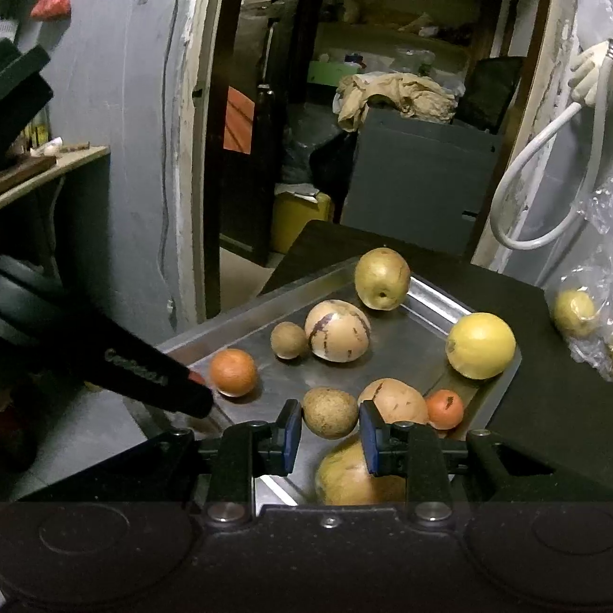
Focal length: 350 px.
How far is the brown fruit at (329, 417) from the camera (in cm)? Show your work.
Physical span ≈ 2.3 cm
Edge pixels: (329, 387), (329, 439)
Span in pixels = 439 - 387 = 52 px
Depth = focal length * physical span / span in pixels = 350 * 2.3 / 52 = 15.5 cm
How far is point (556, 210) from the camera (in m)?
0.590
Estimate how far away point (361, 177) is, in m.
1.028
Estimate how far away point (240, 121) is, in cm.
134.6
